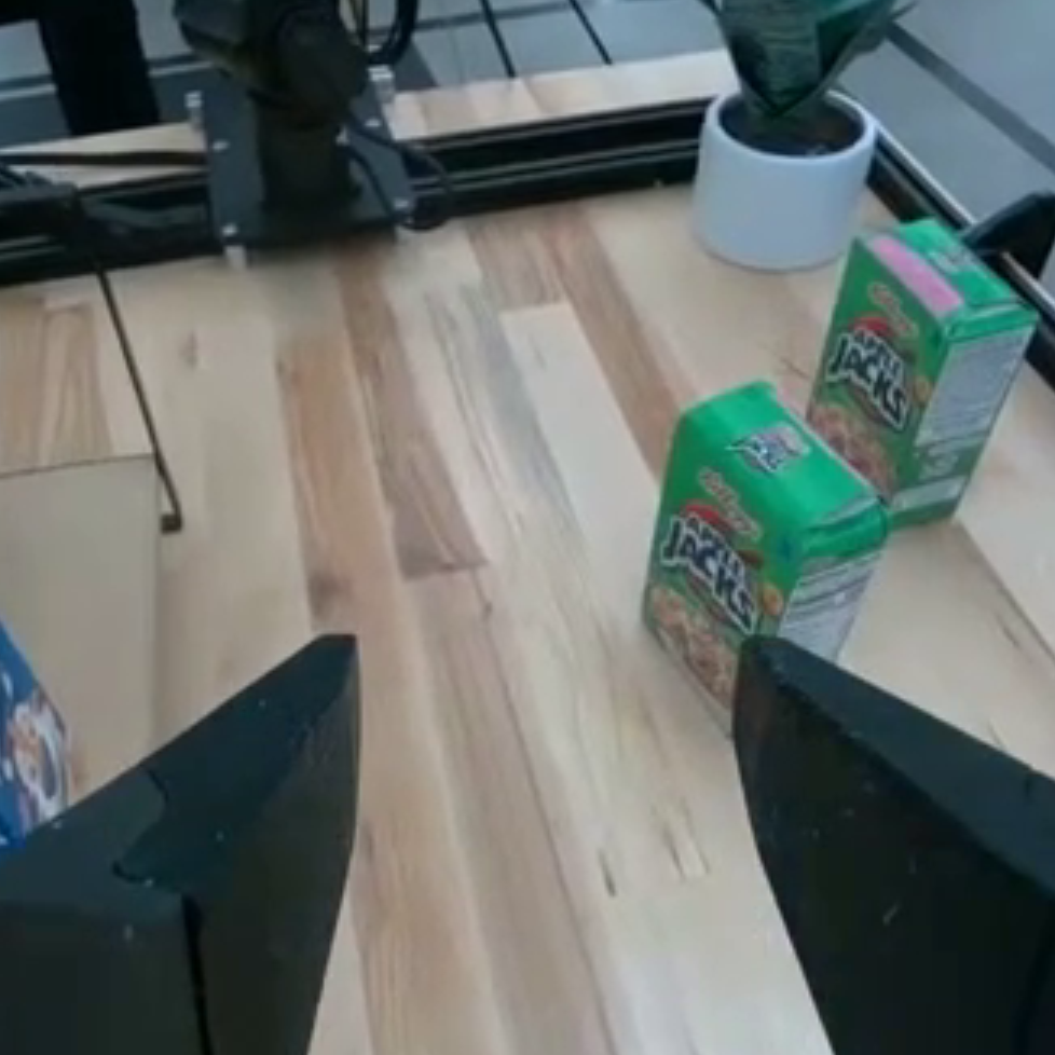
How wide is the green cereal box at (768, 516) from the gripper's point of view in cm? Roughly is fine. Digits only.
9
